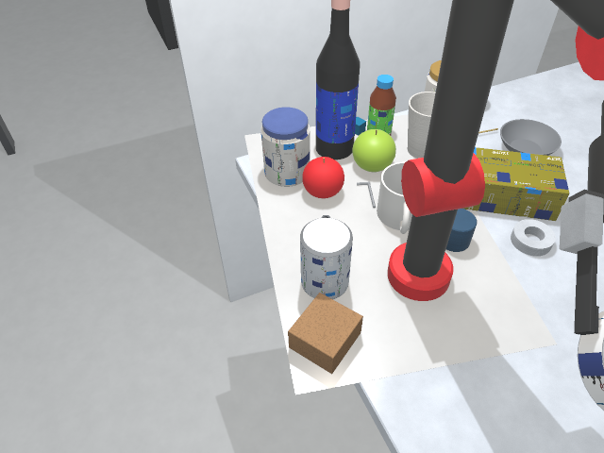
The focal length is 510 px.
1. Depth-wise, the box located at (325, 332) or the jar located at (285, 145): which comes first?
box
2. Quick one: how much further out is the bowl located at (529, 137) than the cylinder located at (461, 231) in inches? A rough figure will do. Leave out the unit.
9
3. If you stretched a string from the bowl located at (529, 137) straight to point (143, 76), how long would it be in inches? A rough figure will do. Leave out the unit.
98
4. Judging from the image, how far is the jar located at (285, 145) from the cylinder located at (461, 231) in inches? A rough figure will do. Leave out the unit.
13
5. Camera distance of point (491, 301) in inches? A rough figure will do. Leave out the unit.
30
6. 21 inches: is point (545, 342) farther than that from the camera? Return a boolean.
True
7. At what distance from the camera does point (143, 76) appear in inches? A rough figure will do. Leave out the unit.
118
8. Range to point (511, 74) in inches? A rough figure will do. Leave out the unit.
66
